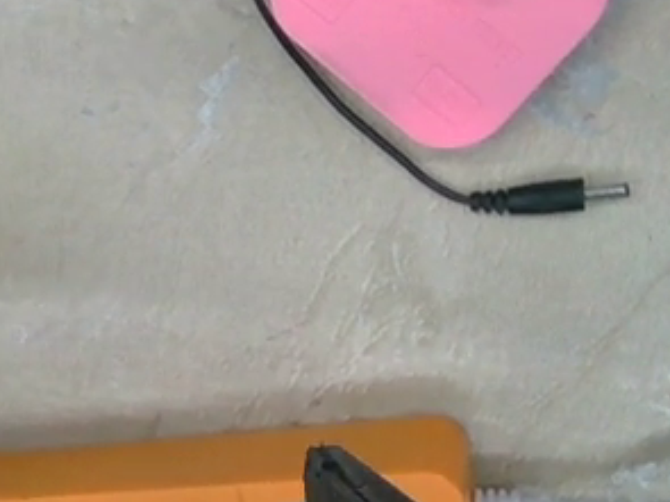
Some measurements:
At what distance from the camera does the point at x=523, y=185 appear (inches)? Approximately 10.0 in
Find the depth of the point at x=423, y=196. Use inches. Approximately 10.2 in
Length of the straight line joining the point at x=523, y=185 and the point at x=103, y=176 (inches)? Approximately 4.3 in
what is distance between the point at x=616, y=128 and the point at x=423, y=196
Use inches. Approximately 1.9 in
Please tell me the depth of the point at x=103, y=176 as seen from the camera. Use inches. Approximately 10.5 in
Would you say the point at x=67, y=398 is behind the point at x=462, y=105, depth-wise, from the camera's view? Yes
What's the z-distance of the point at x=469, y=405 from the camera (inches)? Approximately 10.7 in
